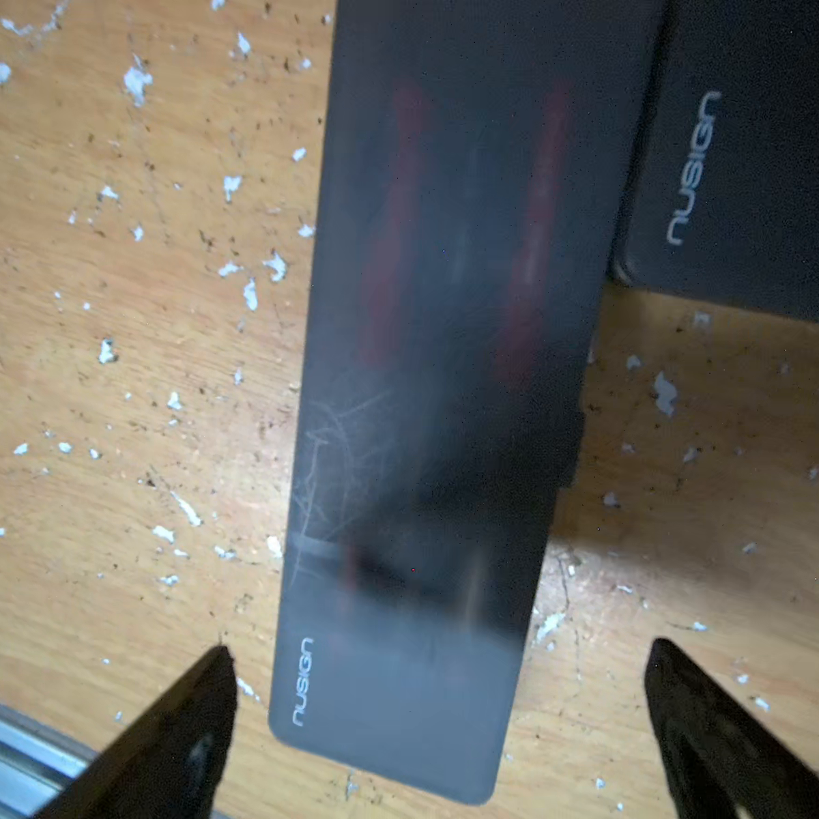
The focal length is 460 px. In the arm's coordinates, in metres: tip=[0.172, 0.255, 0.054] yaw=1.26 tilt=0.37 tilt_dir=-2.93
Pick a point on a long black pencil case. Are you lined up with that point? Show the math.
Long black pencil case: at (426, 427)
Where the gripper would land: (466, 607)
Offset right in the picture ~ -0.011 m
Offset up in the picture ~ 0.043 m
Picture right, in the arm's axes = (cos(yaw), sin(yaw)) = (cos(1.26), sin(1.26)) = (0.306, 0.952)
Picture up, in the arm's axes = (-sin(yaw), cos(yaw)) = (-0.952, 0.306)
Move = offset right * picture right + offset up * picture up = -0.011 * (0.306, 0.952) + 0.043 * (-0.952, 0.306) = (-0.044, 0.003) m
Goal = tip + move = (0.172, 0.255) + (-0.044, 0.003) = (0.128, 0.258) m
Distance to move = sqrt((-0.044)**2 + 0.003**2) = 0.044 m
Lined up (within 0.02 m)? 0.044 >= 0.02, so no
